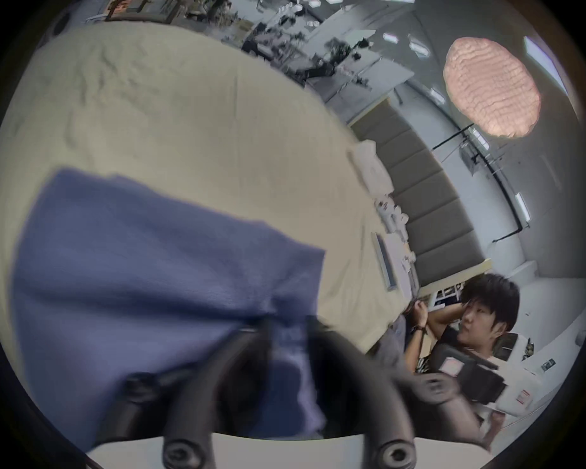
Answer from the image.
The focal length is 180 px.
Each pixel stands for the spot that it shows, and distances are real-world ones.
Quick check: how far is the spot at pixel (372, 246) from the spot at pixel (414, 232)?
approx. 533 mm
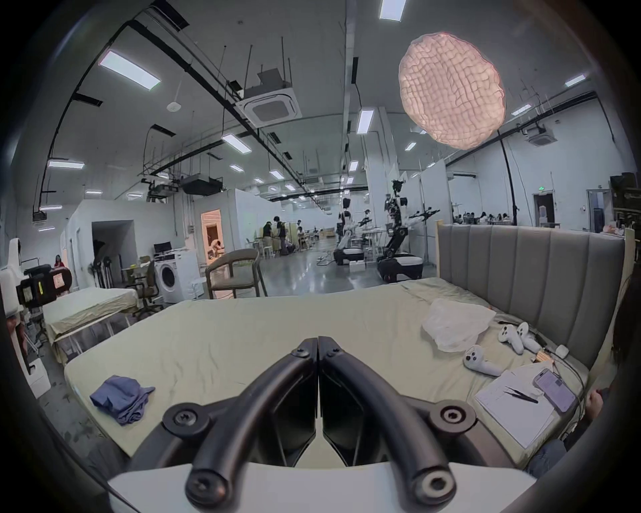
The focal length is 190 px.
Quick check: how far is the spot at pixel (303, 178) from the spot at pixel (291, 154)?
approx. 1381 mm
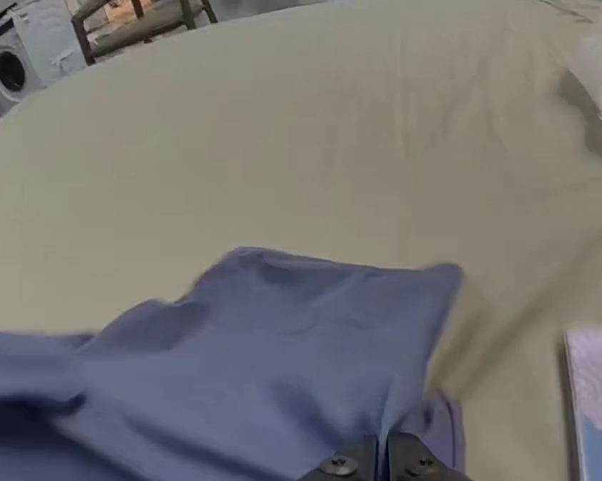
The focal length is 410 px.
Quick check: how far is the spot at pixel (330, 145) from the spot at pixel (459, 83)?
approx. 183 mm
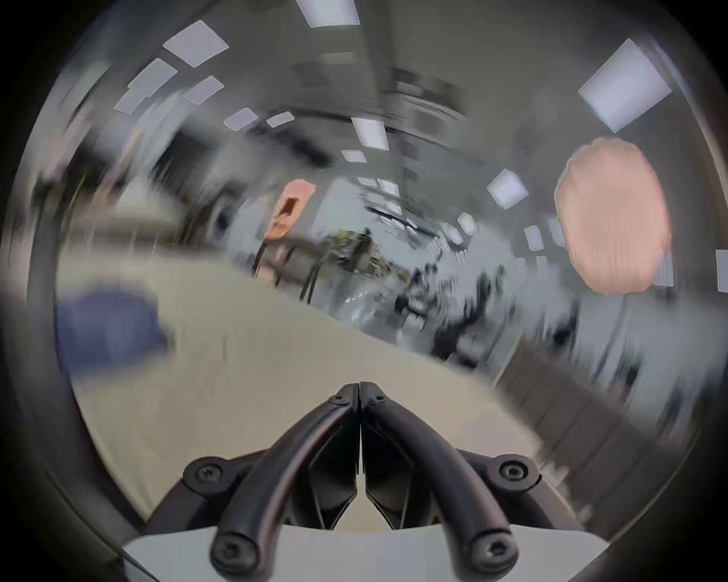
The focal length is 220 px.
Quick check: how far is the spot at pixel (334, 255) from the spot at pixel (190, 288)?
approx. 6919 mm
